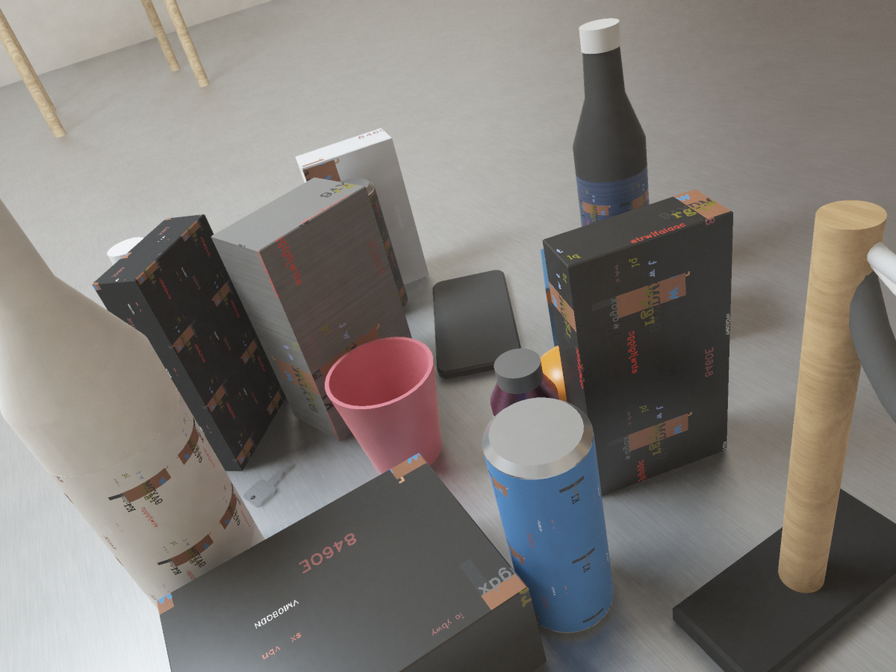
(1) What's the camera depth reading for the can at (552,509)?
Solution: 12.4 inches
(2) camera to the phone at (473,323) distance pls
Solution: 24.7 inches
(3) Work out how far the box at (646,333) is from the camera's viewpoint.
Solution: 15.1 inches
